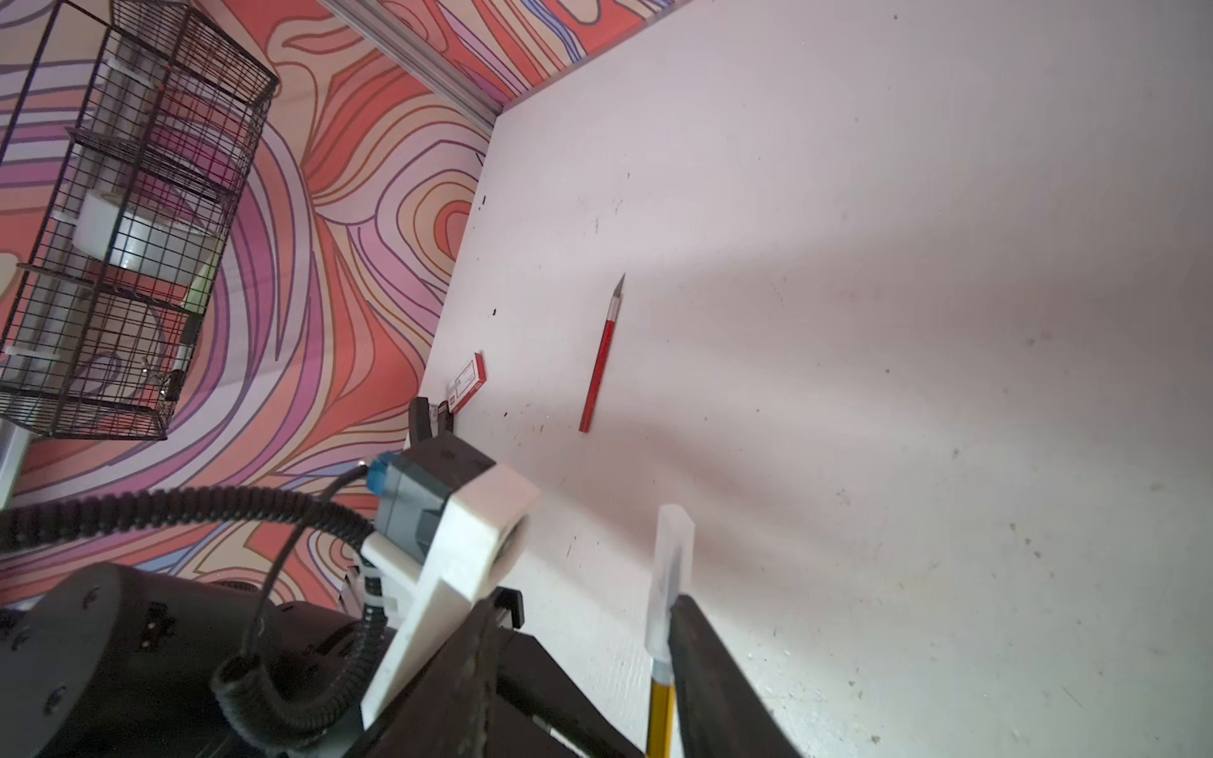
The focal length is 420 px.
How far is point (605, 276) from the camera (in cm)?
40.7
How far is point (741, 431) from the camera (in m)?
0.278
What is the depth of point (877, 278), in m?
0.244
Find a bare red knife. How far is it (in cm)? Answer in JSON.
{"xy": [616, 298], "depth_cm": 38.5}
